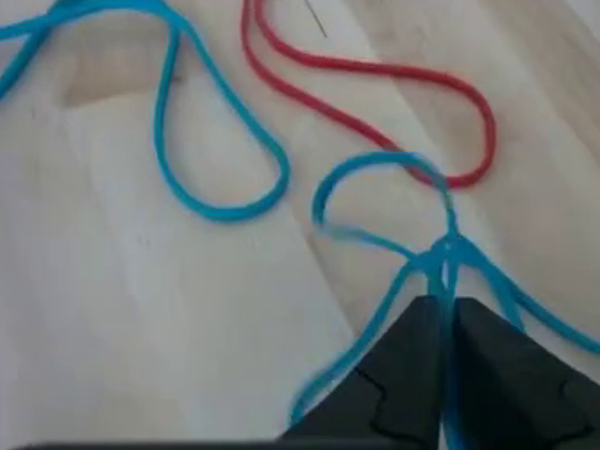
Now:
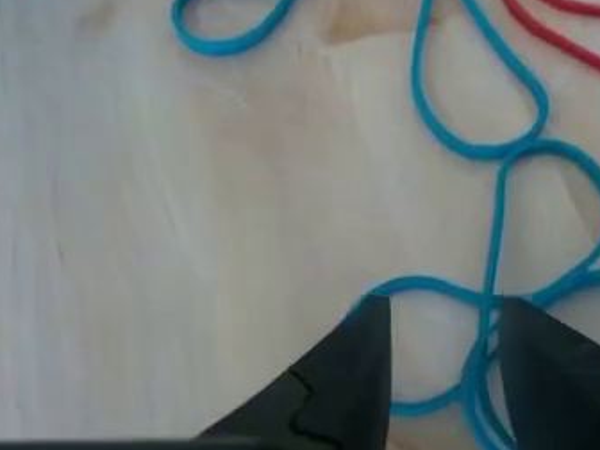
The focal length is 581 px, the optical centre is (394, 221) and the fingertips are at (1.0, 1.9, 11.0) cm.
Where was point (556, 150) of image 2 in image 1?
[299, 204]
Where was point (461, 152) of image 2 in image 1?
[206, 216]
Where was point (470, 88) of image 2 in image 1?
[212, 148]
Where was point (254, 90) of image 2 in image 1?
out of view
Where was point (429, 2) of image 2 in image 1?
[172, 62]
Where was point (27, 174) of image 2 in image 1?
out of view
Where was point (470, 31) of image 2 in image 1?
[212, 90]
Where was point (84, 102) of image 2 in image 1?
out of view
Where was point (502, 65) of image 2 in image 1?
[243, 123]
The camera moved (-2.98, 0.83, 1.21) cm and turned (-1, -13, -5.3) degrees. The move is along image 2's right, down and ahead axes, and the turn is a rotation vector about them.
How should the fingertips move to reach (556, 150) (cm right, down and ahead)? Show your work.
In image 1: (299, 204)
Lens distortion: small
Corrected for the turn = (299, 204) rotated by (1, 13, 5.3) degrees = (434, 192)
Parallax in x = 434 - 556 = -122 px
Pixels from centre = 434 - 394 = 40 px
Depth = (focal length * move right - pixels from centre * move ahead) / parallax = (581 * (-2.98) - 40 * 1.21) / (-122) = (-1731.38 - 48.4) / (-122) = -1779.78 / (-122) = 14.6 cm
Right of the camera = (x - centre x) * depth / focal length = (556 - 394) * 14.6 / 581 = 4.1 cm
Down from the camera = (y - centre y) * depth / focal length = (150 - 221) * 14.6 / 581 = -1.8 cm
Offset = (right, down, depth) - fingertips = (4.1, -1.8, 14.6) - (1.0, 1.9, 11.0) = (3.1, -3.7, 3.6) cm
Between the fingers? no
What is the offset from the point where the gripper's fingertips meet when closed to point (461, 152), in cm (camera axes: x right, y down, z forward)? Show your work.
In image 1: (206, 216)
Lens distortion: small
Corrected for the turn = (206, 216) rotated by (1, 13, 5.3) degrees = (345, 196)
Parallax in x = 345 - 461 = -116 px
Pixels from centre = 345 - 394 = -49 px
Depth = (focal length * move right - pixels from centre * move ahead) / parallax = (581 * (-2.98) - (-49) * 1.21) / (-116) = (-1731.38 - (-59.29)) / (-116) = -1672.09 / (-116) = 14.4 cm
Right of the camera = (x - centre x) * depth / focal length = (461 - 394) * 14.4 / 581 = 1.7 cm
Down from the camera = (y - centre y) * depth / focal length = (152 - 221) * 14.4 / 581 = -1.7 cm
Offset = (right, down, depth) - fingertips = (1.7, -1.7, 14.4) - (1.0, 1.9, 11.0) = (0.7, -3.6, 3.4) cm
Between the fingers? no
